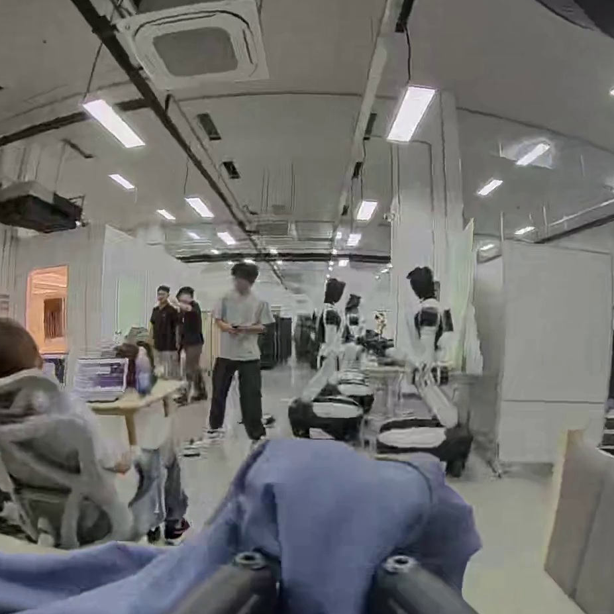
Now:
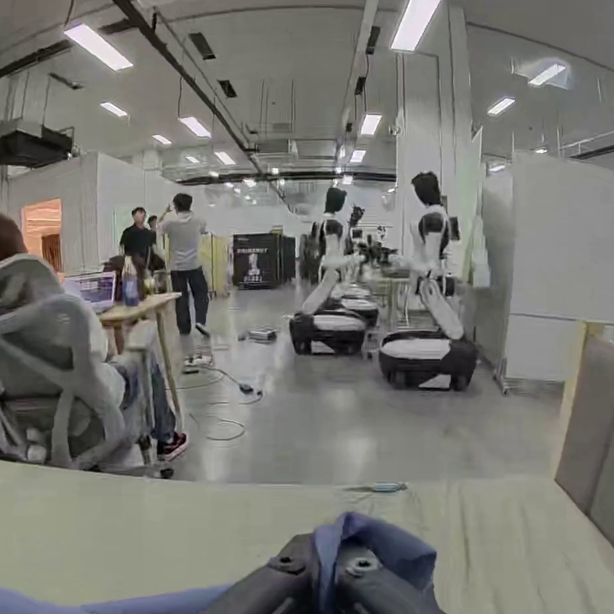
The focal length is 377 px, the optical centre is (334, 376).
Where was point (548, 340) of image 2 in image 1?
[539, 424]
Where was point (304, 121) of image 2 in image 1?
[303, 204]
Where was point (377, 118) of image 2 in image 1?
[373, 204]
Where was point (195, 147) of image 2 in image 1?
[197, 224]
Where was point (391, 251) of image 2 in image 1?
[388, 344]
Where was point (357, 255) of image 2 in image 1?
[354, 344]
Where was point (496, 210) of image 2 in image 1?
[487, 297]
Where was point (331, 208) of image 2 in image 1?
[330, 299]
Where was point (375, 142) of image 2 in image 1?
[371, 225]
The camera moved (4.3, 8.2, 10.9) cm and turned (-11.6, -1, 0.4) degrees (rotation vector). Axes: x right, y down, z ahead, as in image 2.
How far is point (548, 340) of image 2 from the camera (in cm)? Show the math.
Same point in image 1: (539, 424)
Lens distortion: too large to triangulate
Depth by eye ≈ 256.0 cm
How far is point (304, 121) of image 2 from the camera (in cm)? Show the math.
Same point in image 1: (303, 204)
Lens distortion: too large to triangulate
Depth by eye ≈ 639.2 cm
